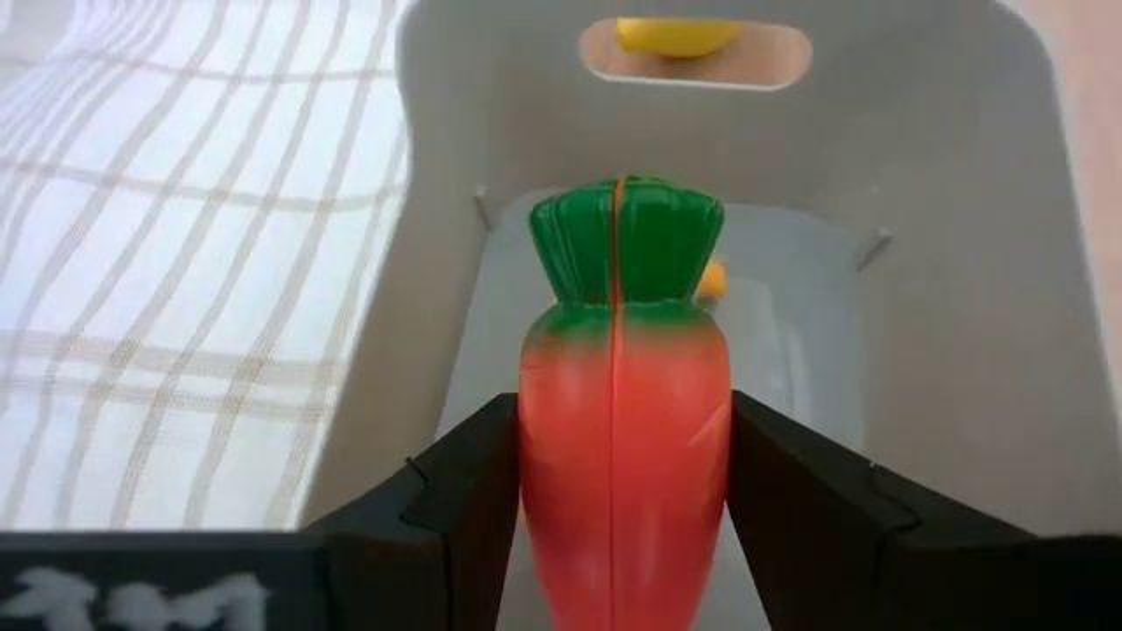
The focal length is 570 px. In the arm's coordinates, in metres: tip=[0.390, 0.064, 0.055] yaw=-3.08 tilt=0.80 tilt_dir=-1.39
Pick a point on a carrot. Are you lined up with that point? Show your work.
Carrot: pixel (621, 421)
Where the gripper would land if it went straight down: (617, 411)
Gap right in the picture: about 0.001 m
Gap up in the picture: about -0.006 m
Picture right, in the arm's axes = (cos(yaw), sin(yaw)) = (cos(-3.08), sin(-3.08)) = (-0.998, -0.062)
Picture up, in the arm's axes = (-sin(yaw), cos(yaw)) = (0.062, -0.998)
Move = gap right * picture right + gap up * picture up = 0.001 * (-0.998, -0.062) + (-0.006) * (0.062, -0.998) = (-0.001, 0.006) m
New position = tip + move = (0.390, 0.064) + (-0.001, 0.006) = (0.389, 0.070) m
Distance to move = sqrt((-0.001)^2 + 0.006^2) = 0.006 m
Lined up (within 0.02 m)? 0.006 < 0.02, so yes
